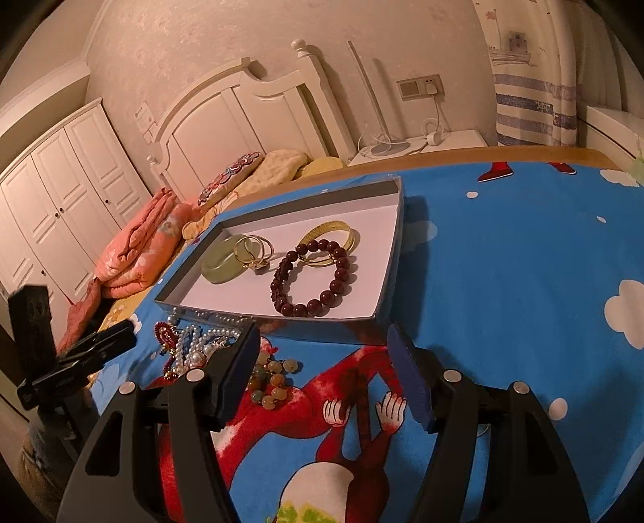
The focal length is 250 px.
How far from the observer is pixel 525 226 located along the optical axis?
0.160m

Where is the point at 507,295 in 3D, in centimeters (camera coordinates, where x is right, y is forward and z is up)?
(12.2, 13.1, -1.9)

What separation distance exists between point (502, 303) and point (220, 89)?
1.368 meters

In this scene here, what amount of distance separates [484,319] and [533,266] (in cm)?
6.1

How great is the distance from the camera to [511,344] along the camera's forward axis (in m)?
0.109

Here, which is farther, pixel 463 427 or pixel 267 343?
pixel 267 343

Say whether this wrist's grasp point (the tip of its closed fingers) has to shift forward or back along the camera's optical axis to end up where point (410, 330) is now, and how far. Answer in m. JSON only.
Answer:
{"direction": "forward", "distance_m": 0.020}

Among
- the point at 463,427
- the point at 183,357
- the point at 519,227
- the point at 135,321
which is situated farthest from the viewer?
the point at 135,321

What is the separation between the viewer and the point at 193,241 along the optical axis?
0.450m

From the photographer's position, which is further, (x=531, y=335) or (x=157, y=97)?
(x=157, y=97)

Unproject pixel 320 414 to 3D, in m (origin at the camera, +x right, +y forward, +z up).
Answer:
(-0.002, 0.130, -0.089)

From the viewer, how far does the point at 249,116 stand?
101.4cm

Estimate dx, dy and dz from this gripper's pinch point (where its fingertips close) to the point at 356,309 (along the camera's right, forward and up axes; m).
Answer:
(0.023, 0.049, 0.005)

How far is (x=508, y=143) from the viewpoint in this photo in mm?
482

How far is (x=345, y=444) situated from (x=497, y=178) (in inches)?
11.61

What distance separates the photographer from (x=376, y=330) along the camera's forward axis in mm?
138

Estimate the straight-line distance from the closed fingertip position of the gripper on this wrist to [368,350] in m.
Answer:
0.039

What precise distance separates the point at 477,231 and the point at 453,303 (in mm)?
79

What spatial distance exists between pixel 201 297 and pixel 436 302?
0.871ft

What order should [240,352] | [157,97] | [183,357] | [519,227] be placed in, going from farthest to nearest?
[157,97] → [183,357] → [519,227] → [240,352]

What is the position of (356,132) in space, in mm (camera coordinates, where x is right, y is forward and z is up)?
(139, 962, 582)

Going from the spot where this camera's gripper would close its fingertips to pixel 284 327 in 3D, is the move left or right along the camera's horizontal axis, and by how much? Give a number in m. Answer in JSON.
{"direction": "left", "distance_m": 0.029}

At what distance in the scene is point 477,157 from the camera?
0.275m

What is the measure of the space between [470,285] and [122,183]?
8.322ft

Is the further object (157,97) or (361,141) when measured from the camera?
(157,97)

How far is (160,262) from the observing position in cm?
96.5

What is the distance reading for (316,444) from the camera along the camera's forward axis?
11.6 centimetres
